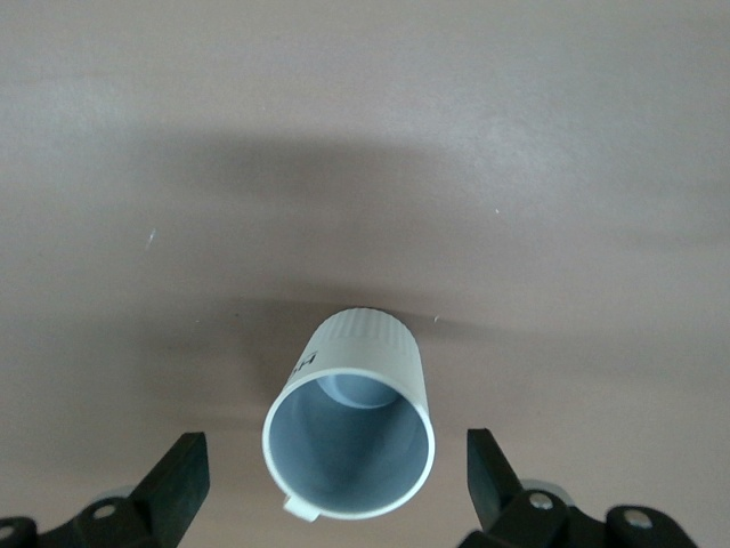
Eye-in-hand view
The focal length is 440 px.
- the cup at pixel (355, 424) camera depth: 0.292 m.
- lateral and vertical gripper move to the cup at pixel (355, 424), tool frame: Right by 0.004 m, then down by 0.053 m.
